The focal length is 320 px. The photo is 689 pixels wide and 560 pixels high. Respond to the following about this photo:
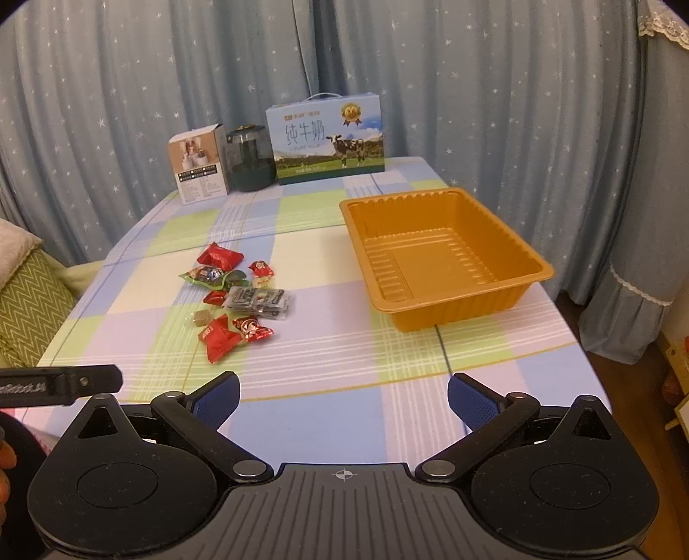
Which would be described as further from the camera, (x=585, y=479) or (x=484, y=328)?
(x=484, y=328)

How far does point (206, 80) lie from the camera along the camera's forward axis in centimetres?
74.3

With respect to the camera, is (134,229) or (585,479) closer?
(585,479)

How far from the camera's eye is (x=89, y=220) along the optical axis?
994 mm

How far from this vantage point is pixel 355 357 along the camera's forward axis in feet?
1.115

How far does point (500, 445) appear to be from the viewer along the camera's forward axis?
63 mm

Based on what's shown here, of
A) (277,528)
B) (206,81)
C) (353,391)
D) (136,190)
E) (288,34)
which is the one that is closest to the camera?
(277,528)

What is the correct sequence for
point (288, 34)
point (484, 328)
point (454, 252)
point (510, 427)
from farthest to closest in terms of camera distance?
point (288, 34)
point (454, 252)
point (484, 328)
point (510, 427)

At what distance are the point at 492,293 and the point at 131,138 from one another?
1.146 metres

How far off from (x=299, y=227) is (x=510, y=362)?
42.9 centimetres

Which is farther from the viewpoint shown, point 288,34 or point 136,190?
point 136,190

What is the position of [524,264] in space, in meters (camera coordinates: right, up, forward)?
(0.220, 0.040, 0.348)

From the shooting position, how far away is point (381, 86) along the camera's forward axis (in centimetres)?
80.4

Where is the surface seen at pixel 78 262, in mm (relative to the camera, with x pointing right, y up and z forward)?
(-1219, 164, 1102)

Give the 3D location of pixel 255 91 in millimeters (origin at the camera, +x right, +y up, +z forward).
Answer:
(-278, 647, 838)

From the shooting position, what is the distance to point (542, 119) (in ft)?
2.808

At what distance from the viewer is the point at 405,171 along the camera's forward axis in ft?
2.529

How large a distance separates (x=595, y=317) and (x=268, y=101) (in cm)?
152.3

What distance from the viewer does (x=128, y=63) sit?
2.108 ft

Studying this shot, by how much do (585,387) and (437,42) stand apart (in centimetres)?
95.7

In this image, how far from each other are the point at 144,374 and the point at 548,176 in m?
1.318

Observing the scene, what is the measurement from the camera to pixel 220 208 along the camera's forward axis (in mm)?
710

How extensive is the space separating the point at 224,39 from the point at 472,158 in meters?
0.882
